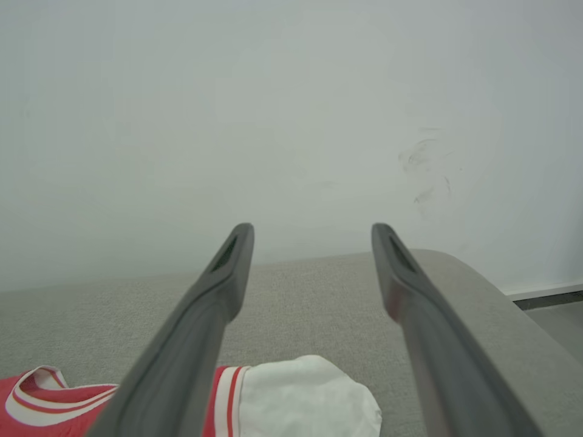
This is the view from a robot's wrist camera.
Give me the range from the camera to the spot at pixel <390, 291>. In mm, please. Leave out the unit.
83
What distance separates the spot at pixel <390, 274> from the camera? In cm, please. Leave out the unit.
8.2
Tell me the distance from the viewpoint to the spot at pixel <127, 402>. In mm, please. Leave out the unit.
56
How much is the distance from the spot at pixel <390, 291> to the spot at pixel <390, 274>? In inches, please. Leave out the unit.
0.2
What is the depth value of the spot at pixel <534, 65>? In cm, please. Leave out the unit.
53.2
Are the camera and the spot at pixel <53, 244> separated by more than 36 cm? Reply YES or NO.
YES.
